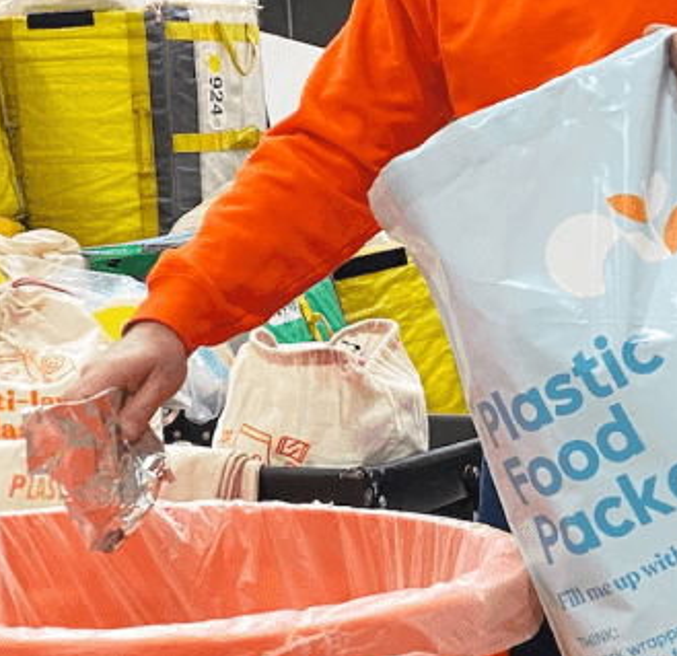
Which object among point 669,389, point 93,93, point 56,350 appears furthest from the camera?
point 93,93

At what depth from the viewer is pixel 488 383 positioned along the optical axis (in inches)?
47.4

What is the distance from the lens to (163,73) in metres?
3.87

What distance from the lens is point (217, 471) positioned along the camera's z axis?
209 centimetres

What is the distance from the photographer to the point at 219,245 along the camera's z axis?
154cm

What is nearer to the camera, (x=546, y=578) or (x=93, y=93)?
(x=546, y=578)

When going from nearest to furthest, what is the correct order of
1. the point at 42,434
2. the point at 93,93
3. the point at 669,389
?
the point at 669,389, the point at 42,434, the point at 93,93

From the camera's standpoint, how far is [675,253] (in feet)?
3.84

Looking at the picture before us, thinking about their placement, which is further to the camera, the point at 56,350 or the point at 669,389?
the point at 56,350

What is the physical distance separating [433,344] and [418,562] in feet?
5.84

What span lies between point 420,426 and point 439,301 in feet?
3.38

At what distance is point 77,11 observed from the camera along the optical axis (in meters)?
3.88

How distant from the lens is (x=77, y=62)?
12.7ft

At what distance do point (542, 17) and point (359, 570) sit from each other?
0.56 metres

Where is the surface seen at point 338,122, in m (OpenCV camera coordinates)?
(0.00, -0.21, 1.61)

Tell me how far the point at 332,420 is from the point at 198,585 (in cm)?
57

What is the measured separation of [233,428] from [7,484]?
1.08 ft

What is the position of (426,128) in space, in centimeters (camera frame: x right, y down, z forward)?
(9, -20, 164)

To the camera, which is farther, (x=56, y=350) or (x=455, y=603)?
(x=56, y=350)

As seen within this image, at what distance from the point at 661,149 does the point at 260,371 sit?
3.77 feet

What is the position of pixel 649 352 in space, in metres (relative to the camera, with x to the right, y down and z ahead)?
(0.22, 0.02, 1.15)

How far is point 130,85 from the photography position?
3879 millimetres

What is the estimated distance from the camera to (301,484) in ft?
6.91
